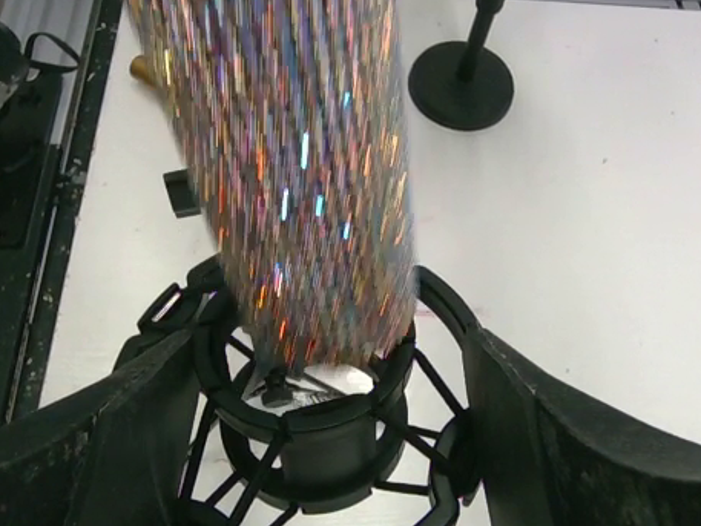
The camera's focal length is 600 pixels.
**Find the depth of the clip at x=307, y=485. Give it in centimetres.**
About 14.6 centimetres

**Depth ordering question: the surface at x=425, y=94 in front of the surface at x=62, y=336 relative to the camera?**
No

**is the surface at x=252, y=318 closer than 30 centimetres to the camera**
Yes

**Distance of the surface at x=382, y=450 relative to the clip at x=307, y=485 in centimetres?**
About 2.0 centimetres

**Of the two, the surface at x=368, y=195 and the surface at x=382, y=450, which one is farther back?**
The surface at x=382, y=450

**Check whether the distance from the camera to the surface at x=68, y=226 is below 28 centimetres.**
No

